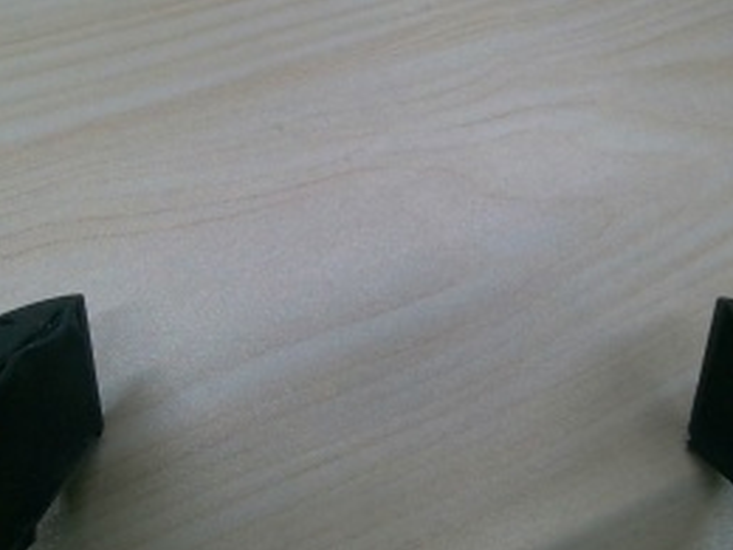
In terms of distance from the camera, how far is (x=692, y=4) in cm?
14.3

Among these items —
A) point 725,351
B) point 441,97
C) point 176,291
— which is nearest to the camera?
point 725,351

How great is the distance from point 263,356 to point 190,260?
2.3cm

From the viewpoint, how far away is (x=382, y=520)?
90 mm

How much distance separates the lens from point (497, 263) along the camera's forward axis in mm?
110

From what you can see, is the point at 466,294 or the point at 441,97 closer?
the point at 466,294

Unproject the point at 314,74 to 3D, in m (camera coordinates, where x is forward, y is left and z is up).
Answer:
(0.130, 0.011, 0.042)

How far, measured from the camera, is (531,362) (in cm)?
10.2

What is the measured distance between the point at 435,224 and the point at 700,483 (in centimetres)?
5.9

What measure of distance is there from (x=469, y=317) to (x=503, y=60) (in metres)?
0.06

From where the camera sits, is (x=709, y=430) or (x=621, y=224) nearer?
(x=709, y=430)

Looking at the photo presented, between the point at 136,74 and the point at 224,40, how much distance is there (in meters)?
0.02

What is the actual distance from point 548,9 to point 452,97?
0.116 ft

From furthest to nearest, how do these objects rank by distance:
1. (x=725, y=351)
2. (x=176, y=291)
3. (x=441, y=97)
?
(x=441, y=97) > (x=176, y=291) > (x=725, y=351)

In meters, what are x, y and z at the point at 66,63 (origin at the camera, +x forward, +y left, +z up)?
(0.129, 0.065, 0.045)

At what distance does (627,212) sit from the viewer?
11.6 cm

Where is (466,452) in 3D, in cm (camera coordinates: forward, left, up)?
(9.4, -1.5, -2.7)

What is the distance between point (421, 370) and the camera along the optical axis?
0.329 ft

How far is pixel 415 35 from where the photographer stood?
0.14 meters

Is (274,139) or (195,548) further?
(274,139)

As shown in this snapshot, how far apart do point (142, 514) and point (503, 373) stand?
0.197ft

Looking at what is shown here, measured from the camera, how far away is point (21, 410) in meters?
0.07

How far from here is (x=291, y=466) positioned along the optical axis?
0.09 meters
